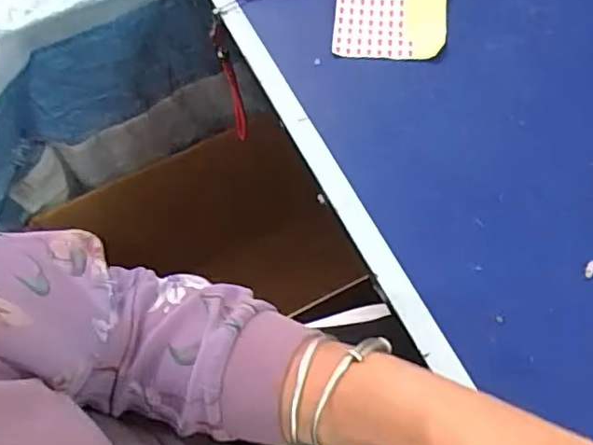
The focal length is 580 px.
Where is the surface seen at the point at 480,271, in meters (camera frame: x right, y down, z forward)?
(0.130, 0.035, 0.394)

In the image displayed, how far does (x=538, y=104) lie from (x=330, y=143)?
0.176 metres

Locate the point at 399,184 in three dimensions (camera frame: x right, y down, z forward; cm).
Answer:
(7.9, -2.9, 43.3)

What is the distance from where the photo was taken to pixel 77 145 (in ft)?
2.382

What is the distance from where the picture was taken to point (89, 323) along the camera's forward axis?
33.7 cm

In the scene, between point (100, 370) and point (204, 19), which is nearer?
point (100, 370)

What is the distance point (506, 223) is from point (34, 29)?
0.476 m

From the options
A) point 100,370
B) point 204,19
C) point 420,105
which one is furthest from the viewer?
point 204,19

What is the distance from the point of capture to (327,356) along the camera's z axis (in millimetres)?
323

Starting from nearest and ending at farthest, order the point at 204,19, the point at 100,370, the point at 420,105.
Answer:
the point at 100,370, the point at 420,105, the point at 204,19

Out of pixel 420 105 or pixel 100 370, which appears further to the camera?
pixel 420 105

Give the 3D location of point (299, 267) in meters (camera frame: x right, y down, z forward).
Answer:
(0.009, 0.063, 0.830)

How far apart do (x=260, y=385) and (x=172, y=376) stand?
5.2 centimetres

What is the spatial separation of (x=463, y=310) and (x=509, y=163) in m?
0.126

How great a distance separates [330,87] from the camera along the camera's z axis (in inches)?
19.18

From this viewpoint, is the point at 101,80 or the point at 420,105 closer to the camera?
the point at 420,105

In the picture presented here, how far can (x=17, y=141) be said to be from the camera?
26.94 inches

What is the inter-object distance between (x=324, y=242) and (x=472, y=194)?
41.2 centimetres

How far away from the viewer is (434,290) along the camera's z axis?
0.392 meters

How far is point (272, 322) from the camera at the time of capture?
0.362 meters

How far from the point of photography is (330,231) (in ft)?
2.687

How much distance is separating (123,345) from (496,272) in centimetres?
24.4

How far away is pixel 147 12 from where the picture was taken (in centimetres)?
63.7
